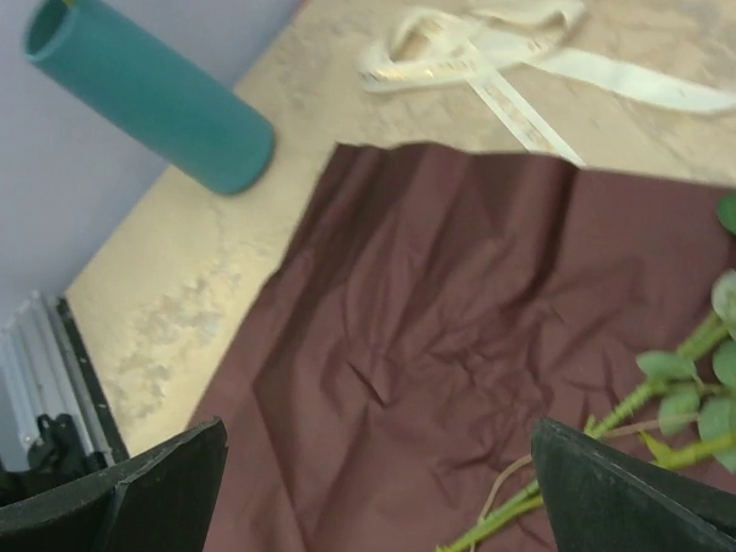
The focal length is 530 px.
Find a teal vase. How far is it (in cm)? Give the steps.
Pixel: (144, 86)
Endpoints: (123, 129), (175, 53)
Size in the image = √((175 - 123)² + (129 - 53)²) = 92 px
True size ≈ 8.1 cm
Distance = focal length · true size / size in the image = 530 · 8.1 / 92 = 46.7 cm
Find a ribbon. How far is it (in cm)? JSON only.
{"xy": [469, 52], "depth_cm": 48.0}
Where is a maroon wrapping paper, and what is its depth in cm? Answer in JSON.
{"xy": [479, 282], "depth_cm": 39.8}
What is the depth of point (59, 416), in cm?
59.3
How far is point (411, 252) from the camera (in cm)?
43.1
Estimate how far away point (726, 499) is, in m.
0.083
